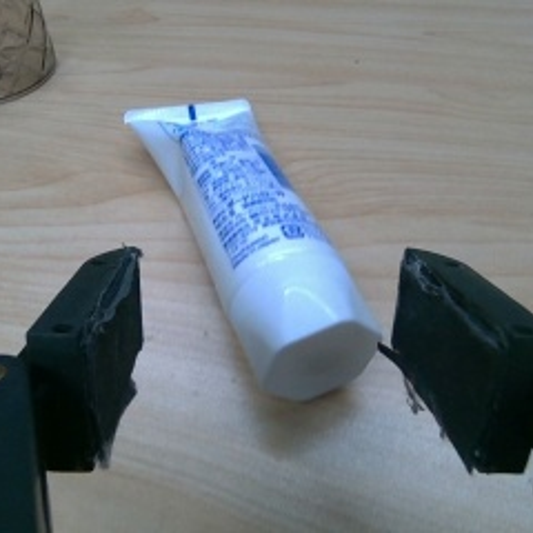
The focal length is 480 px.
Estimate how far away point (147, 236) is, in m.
0.200
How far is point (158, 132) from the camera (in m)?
0.205
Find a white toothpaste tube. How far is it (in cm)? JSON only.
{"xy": [307, 329], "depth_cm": 12.2}
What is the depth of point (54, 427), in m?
0.072
